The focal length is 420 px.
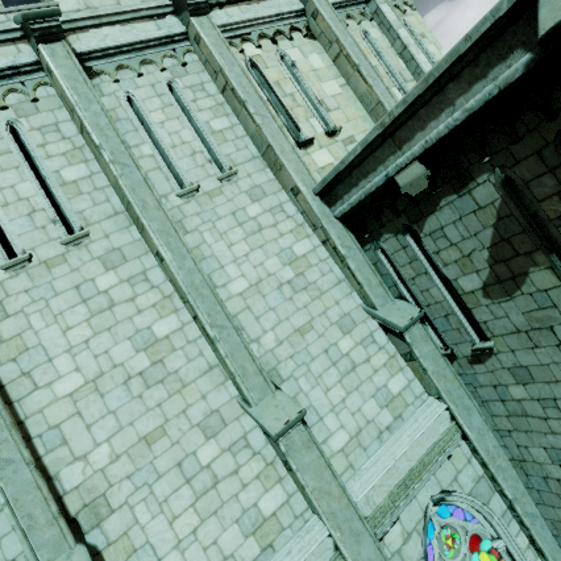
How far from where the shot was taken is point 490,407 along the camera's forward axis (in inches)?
325

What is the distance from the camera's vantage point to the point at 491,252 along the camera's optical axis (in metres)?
6.65

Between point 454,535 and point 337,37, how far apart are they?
1135cm

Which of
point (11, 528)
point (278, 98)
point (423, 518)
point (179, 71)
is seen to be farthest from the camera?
point (278, 98)

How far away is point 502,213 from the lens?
6203mm

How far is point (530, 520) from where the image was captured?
8258 mm

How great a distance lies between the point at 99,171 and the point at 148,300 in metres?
2.62

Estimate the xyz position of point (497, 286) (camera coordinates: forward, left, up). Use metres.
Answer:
(6.90, -3.49, -0.07)

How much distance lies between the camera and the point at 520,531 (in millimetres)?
8432

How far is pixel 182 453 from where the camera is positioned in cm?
673

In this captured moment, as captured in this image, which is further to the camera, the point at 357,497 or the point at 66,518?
the point at 357,497

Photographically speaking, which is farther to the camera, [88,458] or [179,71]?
[179,71]

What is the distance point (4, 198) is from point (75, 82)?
7.99ft

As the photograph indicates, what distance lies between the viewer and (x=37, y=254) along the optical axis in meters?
6.87

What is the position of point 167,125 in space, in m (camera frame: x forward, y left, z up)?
(8.43, 2.33, 3.22)

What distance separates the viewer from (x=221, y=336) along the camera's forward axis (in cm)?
717

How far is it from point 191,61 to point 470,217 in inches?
270

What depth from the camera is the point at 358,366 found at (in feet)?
27.3

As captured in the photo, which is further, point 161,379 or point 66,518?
point 161,379

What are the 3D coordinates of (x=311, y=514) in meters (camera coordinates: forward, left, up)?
(7.13, -0.49, -3.73)

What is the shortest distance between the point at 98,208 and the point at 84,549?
5.13 metres

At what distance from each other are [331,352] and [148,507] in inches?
155

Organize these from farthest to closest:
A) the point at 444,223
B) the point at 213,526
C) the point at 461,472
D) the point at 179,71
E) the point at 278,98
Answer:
the point at 278,98
the point at 179,71
the point at 461,472
the point at 444,223
the point at 213,526
